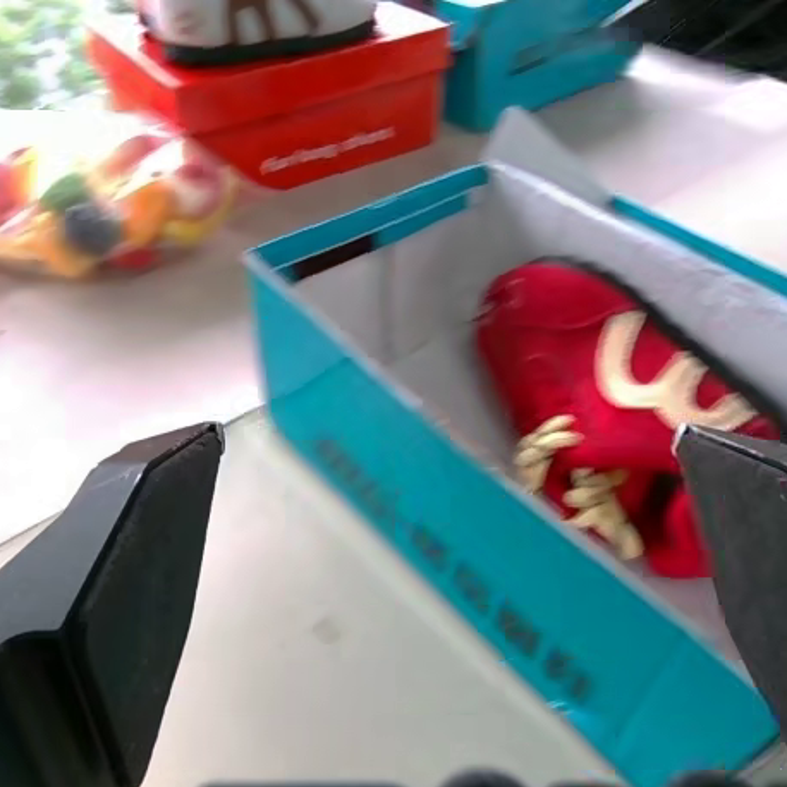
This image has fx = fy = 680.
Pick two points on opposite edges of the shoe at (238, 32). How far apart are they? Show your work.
Physical span ≈ 12.9 cm
Edges: (150, 32), (372, 32)
Apparent span = 372 − 150 = 222 px
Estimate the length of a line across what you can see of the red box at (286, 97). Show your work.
Physical span ≈ 20.3 cm
Edges: (119, 107), (441, 89)
Apparent span = √((441 − 119)² + (107 − 89)²) = 323 px
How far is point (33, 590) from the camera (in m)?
0.062
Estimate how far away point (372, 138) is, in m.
0.427
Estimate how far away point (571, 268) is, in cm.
26.3
